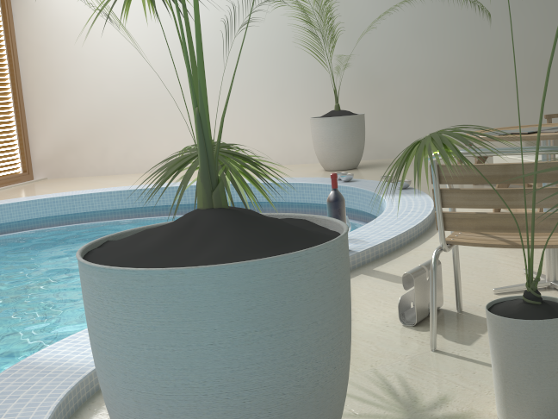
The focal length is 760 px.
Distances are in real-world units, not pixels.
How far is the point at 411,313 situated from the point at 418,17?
23.4 feet

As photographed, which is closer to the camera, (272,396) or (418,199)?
(272,396)

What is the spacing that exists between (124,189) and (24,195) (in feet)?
5.80

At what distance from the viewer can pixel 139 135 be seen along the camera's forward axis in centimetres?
1086

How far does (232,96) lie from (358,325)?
7576 millimetres

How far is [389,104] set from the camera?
9900mm

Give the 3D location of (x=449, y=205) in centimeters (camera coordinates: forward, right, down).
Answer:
(280, 62, -1)

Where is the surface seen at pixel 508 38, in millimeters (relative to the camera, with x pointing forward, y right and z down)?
(9397, 2813, -2097)

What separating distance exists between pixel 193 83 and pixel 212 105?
347 inches

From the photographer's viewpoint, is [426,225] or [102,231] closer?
[426,225]

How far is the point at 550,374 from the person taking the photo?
2.07 m

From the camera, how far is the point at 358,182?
722cm

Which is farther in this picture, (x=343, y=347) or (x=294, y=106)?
(x=294, y=106)

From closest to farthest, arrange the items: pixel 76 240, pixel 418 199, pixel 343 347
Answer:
pixel 343 347, pixel 418 199, pixel 76 240

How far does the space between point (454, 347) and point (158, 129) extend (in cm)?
845

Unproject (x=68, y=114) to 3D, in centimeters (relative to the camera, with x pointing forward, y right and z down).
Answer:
(1109, -308, -139)

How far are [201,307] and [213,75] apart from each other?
9.13m

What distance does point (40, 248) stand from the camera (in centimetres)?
704

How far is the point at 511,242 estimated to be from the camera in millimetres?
2859

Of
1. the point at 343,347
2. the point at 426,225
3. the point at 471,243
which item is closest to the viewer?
the point at 343,347

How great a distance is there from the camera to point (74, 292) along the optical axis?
5.24m

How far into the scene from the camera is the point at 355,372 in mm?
2666

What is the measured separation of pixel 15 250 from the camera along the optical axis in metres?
7.06
